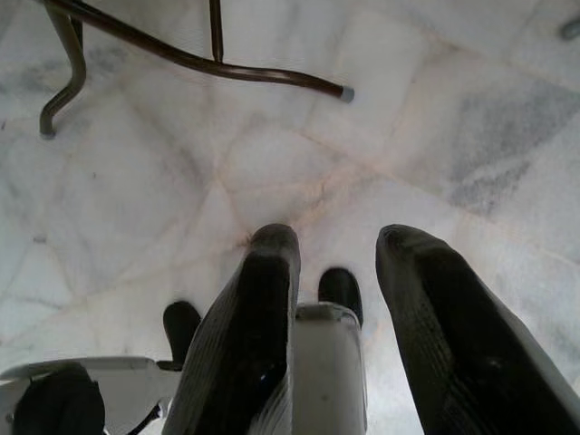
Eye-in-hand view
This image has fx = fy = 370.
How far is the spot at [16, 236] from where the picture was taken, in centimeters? 78.1 cm or so.
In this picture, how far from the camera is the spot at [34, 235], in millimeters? The spot at [34, 235] sits about 771 mm away.
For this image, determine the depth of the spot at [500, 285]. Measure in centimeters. Roughly 58.5 cm from the viewpoint.
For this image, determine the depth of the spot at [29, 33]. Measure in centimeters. The spot at [29, 33] sits about 85.7 cm away.
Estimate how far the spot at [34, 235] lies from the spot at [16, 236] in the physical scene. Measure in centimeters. Best guess: 4.6 cm.
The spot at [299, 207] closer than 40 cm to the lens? no
